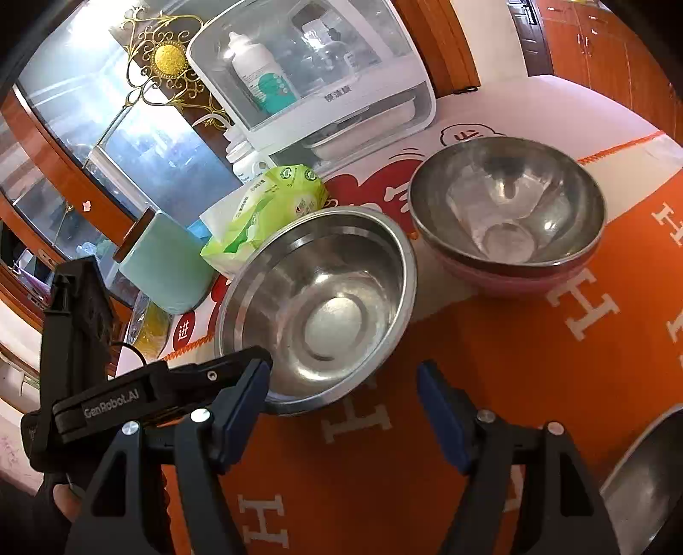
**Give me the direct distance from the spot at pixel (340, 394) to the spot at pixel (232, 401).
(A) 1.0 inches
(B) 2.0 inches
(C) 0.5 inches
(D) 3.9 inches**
B

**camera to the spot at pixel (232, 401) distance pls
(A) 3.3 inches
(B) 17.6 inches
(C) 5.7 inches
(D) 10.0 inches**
A

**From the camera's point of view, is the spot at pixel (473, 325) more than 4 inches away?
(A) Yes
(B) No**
A

